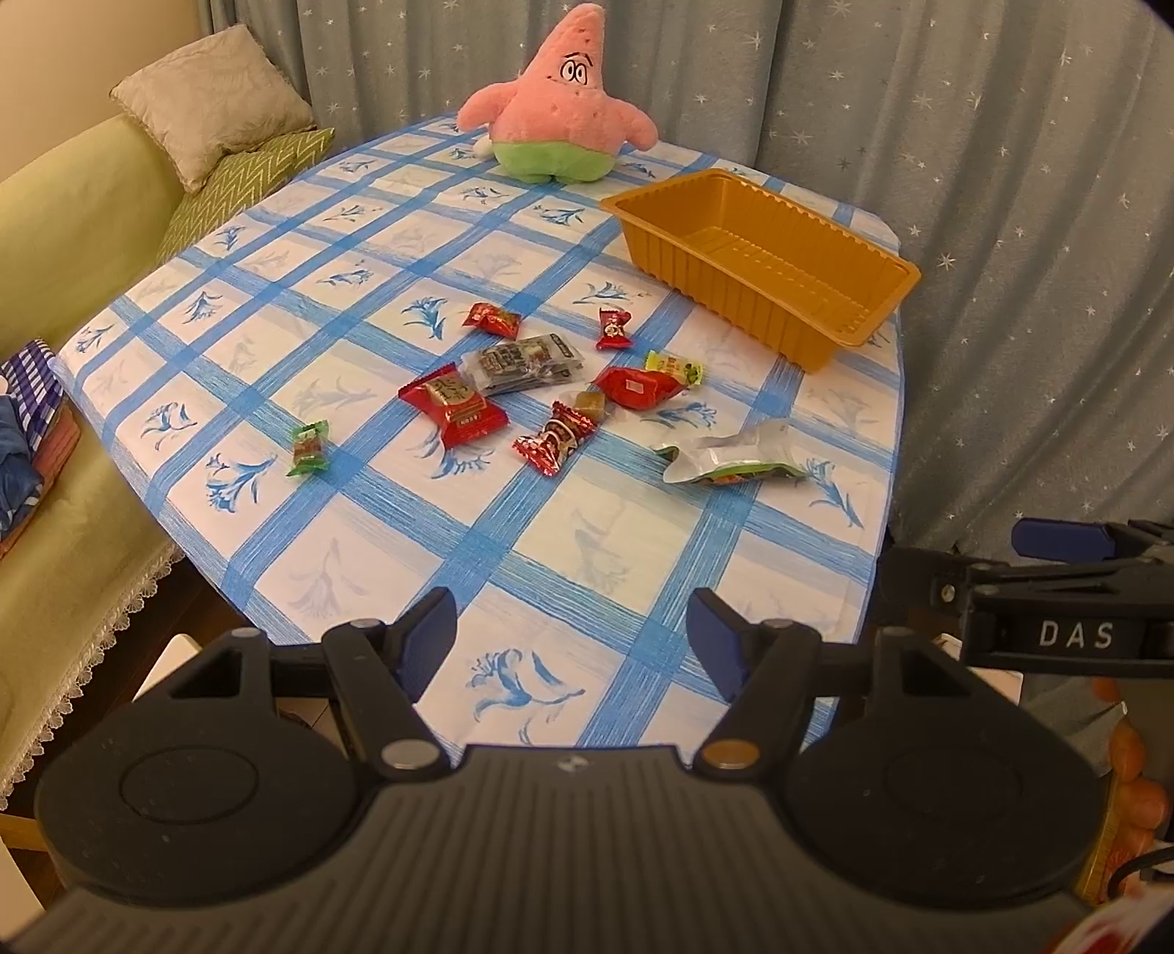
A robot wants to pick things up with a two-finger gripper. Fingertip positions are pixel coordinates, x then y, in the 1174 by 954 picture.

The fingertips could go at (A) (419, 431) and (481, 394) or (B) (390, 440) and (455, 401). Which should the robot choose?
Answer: A

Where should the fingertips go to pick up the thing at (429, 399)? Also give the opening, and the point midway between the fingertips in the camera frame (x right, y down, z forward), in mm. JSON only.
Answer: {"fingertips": [[408, 438], [489, 387]], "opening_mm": 74, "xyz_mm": [-86, -38, 380]}

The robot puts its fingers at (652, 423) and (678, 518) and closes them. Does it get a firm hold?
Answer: No

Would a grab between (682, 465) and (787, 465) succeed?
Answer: No

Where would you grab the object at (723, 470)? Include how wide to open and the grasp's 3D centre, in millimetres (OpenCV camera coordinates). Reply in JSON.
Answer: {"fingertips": [[721, 432], [748, 500]], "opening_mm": 60, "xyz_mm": [113, 1, 367]}

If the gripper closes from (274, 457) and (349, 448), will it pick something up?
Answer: Yes

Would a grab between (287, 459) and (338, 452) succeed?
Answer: Yes

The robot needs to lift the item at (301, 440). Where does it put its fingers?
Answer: [[282, 460], [341, 448]]

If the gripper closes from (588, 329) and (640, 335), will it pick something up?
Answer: Yes

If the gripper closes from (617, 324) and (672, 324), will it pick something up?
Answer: No

